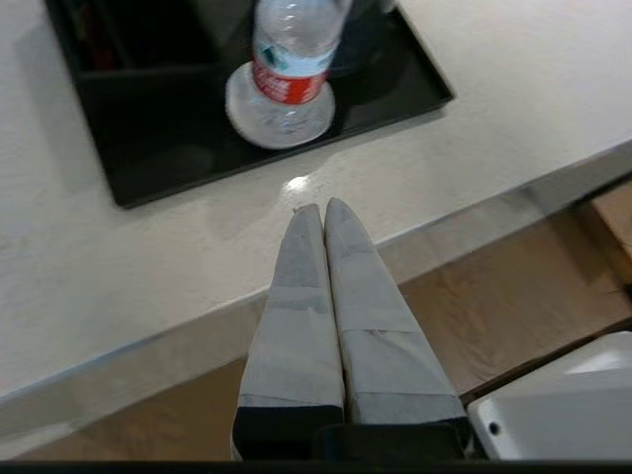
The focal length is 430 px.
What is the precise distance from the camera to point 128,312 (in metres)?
0.335

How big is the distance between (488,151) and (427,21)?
0.580 ft

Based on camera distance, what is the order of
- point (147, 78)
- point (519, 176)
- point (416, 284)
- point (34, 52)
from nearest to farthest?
point (147, 78)
point (34, 52)
point (519, 176)
point (416, 284)

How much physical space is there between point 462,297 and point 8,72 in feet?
4.269

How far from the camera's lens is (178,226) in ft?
1.205

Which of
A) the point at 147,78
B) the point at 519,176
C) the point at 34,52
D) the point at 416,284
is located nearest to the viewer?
the point at 147,78

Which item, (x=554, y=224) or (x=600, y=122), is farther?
(x=554, y=224)

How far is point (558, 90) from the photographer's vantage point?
525mm

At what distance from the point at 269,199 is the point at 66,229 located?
0.579ft

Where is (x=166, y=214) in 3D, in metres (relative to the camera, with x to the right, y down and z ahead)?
(-0.132, -0.020, 0.369)

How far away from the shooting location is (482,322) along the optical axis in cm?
137.7

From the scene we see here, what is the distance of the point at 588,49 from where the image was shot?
0.559 meters

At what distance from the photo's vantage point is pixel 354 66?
452mm

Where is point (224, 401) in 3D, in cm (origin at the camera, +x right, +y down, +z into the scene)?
(-25.1, 45.0, 113.9)

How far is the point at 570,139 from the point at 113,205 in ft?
1.605

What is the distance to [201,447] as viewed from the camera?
1085 mm

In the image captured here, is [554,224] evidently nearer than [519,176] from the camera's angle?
No

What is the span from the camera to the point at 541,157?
1.589ft

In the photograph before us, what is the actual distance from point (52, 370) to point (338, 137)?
316mm

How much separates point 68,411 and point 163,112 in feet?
3.115

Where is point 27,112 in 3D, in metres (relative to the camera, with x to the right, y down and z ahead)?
(-0.265, -0.115, 0.371)

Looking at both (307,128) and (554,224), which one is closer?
(307,128)

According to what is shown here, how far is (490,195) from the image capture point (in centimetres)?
45.3
